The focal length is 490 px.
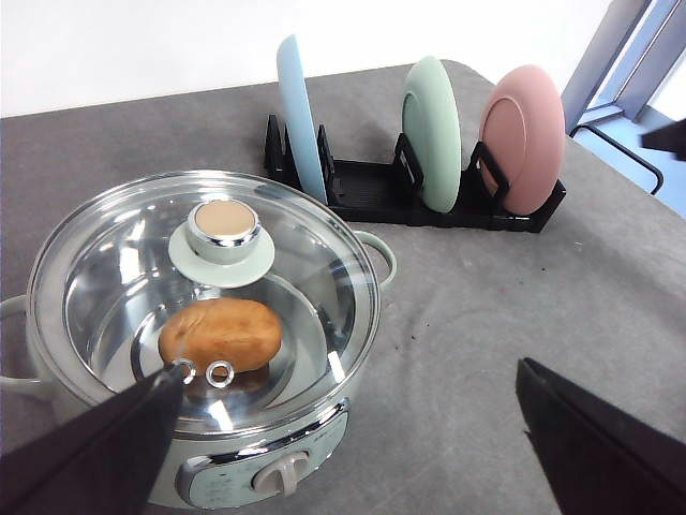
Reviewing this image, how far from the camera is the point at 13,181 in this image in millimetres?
566

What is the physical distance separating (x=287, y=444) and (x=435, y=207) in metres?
0.431

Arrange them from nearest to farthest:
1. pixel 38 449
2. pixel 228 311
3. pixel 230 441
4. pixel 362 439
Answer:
pixel 38 449, pixel 230 441, pixel 228 311, pixel 362 439

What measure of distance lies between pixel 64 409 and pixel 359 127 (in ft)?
2.138

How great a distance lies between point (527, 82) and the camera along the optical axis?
61.7cm

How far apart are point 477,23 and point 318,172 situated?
80.6cm

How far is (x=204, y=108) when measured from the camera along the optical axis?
76.4 cm

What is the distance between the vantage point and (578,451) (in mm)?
96

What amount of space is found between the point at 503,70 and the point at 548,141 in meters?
0.863

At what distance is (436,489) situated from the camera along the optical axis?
1.412 ft

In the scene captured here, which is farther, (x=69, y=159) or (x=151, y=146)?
(x=151, y=146)

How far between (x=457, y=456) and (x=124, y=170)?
1.694 ft

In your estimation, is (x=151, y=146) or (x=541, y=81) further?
(x=151, y=146)

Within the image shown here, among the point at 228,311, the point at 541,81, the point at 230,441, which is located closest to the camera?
the point at 230,441

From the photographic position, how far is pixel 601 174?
0.918 metres

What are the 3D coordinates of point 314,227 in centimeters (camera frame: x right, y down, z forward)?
(-3.8, -2.6, 43.9)

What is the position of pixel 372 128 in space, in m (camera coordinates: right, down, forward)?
(0.027, -0.224, 0.850)

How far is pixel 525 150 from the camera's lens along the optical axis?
61.3 centimetres

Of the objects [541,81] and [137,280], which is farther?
[541,81]

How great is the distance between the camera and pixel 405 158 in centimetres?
69.7

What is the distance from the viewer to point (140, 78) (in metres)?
0.729

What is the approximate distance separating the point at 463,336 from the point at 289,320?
0.209 m

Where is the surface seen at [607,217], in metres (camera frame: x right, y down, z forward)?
(0.417, -0.066, 0.815)
